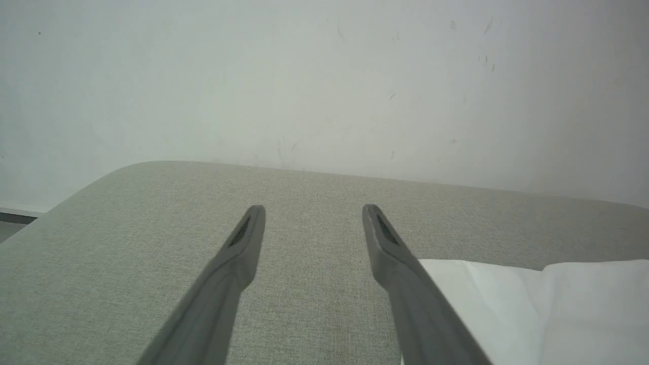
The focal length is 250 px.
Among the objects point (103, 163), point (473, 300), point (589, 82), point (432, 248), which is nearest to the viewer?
point (473, 300)

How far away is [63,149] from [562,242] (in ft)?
3.55

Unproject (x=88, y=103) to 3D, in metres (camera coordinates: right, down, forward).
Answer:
(-0.566, -0.176, 0.578)

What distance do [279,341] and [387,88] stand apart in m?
0.46

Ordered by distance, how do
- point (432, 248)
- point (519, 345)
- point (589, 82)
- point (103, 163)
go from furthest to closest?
point (103, 163)
point (589, 82)
point (432, 248)
point (519, 345)

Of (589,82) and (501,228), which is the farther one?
(589,82)

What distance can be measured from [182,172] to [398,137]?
436 mm

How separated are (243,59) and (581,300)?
1.967 ft

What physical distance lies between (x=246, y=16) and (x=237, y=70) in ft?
0.33

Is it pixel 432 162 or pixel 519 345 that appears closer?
pixel 519 345

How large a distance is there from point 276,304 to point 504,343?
18.5 centimetres

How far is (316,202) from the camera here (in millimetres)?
349

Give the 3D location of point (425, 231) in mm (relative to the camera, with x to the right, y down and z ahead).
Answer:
(120, 66, 291)

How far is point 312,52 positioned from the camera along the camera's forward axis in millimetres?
478

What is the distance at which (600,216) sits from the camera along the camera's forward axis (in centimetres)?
33.8

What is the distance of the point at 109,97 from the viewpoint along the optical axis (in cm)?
56.5

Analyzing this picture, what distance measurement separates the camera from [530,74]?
1.511ft

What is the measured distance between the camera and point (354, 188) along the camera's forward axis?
0.39 meters

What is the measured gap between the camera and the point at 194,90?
53.8 centimetres

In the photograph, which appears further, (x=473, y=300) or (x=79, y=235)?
(x=79, y=235)

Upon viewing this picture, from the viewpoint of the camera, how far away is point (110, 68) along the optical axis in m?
0.53

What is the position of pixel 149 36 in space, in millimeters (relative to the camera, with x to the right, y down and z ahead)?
(-350, -282, 487)

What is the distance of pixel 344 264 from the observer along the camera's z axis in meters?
0.25
